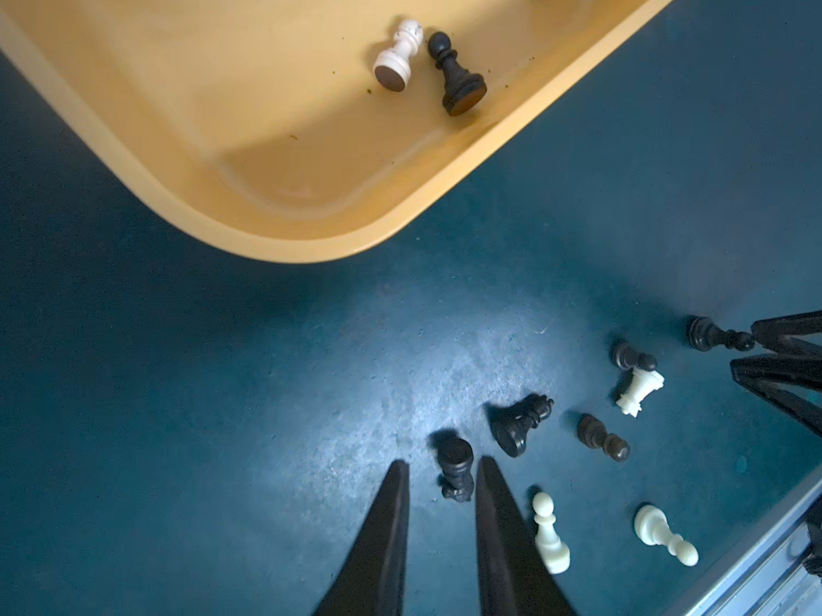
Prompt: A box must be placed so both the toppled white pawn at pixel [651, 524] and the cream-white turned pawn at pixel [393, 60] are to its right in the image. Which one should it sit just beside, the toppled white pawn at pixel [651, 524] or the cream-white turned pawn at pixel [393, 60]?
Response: the cream-white turned pawn

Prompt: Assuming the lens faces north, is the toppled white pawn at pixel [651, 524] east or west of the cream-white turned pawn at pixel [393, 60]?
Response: east

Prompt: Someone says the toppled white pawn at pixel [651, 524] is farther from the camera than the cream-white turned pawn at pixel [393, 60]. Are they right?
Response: yes

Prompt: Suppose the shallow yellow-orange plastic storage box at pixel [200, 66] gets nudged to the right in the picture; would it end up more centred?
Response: yes

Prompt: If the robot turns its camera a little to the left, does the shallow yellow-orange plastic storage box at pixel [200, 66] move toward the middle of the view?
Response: yes

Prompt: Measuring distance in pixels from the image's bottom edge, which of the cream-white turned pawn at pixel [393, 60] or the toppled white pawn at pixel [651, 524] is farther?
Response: the cream-white turned pawn

